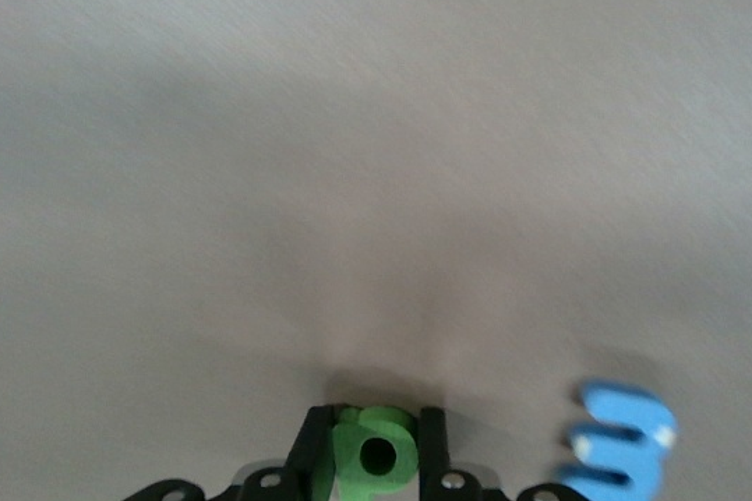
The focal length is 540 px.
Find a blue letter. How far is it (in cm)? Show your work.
Location: (618, 452)
Opposite edges: (567, 436), (663, 464)
Apparent size = √((663 - 567)² + (464 - 436)²) = 100 px
Physical size ≈ 2.6 cm
Distance = focal length · physical size / apparent size = 540 · 2.6 / 100 = 14.0 cm
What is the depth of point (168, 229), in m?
0.15
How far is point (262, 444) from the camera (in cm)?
16.3
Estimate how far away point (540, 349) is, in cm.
14.8
